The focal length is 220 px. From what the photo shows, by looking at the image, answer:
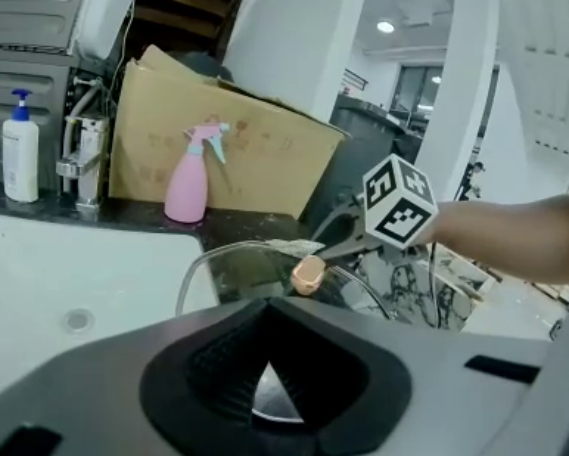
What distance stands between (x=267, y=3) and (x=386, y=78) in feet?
18.764

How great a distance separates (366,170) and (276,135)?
852 millimetres

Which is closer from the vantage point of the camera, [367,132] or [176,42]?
[367,132]

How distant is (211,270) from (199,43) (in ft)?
7.770

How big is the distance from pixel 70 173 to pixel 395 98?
23.841ft

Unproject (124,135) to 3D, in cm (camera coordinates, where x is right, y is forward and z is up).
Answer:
(-31.4, 34.7, 17.5)

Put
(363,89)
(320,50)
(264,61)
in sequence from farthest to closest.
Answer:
(363,89)
(264,61)
(320,50)

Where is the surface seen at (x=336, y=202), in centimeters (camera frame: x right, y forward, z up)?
(27.6, 116.1, 12.8)

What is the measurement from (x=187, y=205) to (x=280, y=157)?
0.248 metres

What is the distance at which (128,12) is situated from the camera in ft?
1.696

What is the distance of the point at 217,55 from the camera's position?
1759 mm

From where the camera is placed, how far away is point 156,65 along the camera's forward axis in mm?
587

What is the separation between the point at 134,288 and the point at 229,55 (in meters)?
2.223

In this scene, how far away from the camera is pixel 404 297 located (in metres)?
0.783

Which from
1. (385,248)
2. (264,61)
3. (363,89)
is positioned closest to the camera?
(385,248)

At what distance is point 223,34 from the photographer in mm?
1563

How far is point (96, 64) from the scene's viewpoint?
0.477 meters

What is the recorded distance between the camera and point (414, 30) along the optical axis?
12.221 ft

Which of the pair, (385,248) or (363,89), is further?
(363,89)

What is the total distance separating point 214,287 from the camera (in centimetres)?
29.9

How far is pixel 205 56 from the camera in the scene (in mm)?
972

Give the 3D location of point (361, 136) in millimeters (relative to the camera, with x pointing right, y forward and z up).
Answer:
(402, 1049, 454)
